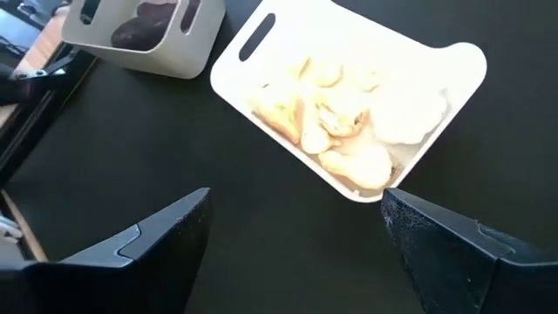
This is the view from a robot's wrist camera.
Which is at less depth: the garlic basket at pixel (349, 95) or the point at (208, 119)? the garlic basket at pixel (349, 95)
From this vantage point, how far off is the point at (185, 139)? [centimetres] 37.9 centimetres
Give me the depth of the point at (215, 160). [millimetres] 353 millimetres
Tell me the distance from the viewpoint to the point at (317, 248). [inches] 11.2 inches
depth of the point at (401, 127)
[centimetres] 25.1 centimetres
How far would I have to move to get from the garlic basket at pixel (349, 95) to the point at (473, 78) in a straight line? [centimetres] 11.0 centimetres
